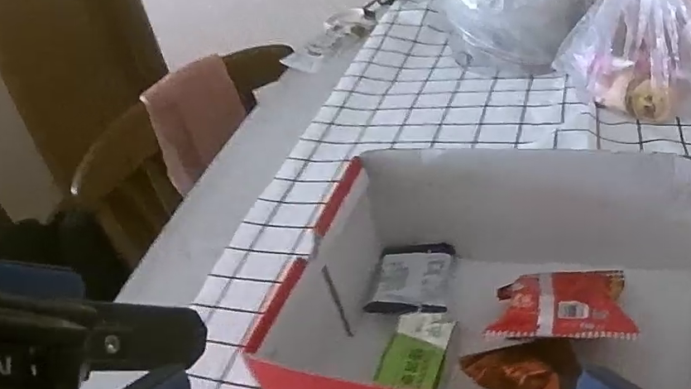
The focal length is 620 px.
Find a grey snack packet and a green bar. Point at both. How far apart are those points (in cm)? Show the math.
Grey snack packet: pixel (412, 277), depth ≈ 49.3 cm
Green bar: pixel (416, 352), depth ≈ 43.1 cm
Gap in the image plane ≈ 4.8 cm
Depth gap = 49.3 - 43.1 = 6.2 cm
Total distance = √(gap in the image plane² + depth gap²) = √(4.8² + 6.2²) = 7.8 cm
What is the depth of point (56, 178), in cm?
216.1
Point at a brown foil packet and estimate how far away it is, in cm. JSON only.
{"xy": [520, 369], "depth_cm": 36.1}
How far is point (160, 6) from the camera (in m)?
1.24
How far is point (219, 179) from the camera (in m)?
0.71
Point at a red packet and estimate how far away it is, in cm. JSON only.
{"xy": [564, 306], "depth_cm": 38.8}
